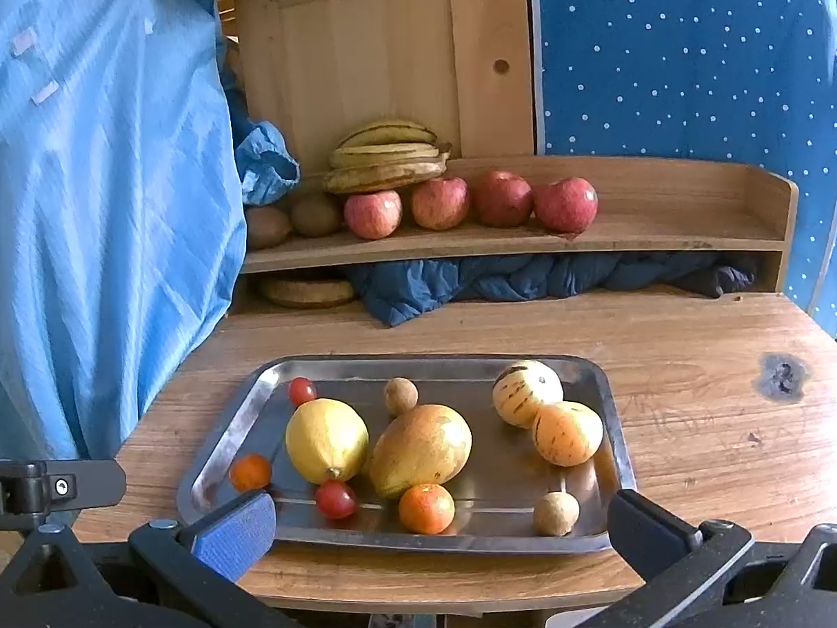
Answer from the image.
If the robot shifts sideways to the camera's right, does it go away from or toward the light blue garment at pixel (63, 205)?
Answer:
away from
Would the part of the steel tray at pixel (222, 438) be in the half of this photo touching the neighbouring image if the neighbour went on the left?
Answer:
yes
